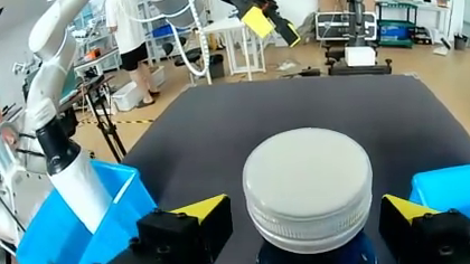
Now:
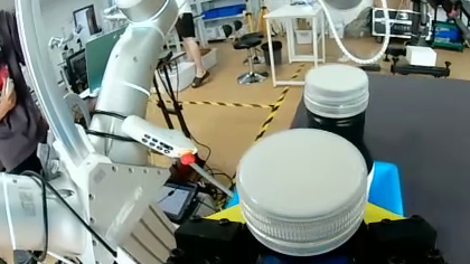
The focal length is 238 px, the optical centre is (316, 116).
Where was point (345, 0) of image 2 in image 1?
[175, 20]
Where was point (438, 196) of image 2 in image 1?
hidden
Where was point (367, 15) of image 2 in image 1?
[312, 20]
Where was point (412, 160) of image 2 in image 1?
[209, 168]
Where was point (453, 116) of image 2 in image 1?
[291, 118]
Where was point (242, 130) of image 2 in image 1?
hidden
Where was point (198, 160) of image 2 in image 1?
hidden
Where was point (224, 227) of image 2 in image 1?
on the gripper
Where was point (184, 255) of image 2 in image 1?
on the gripper
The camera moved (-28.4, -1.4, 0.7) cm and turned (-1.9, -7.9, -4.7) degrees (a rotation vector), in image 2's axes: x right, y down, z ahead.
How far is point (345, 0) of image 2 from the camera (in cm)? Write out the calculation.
Match in image 1: (175, 20)
Lens distortion: too large to triangulate
Depth by eye ≈ 45.0 cm
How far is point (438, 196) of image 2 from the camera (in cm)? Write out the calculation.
Match in image 1: hidden, so can't triangulate
Depth by eye ≈ 29.4 cm
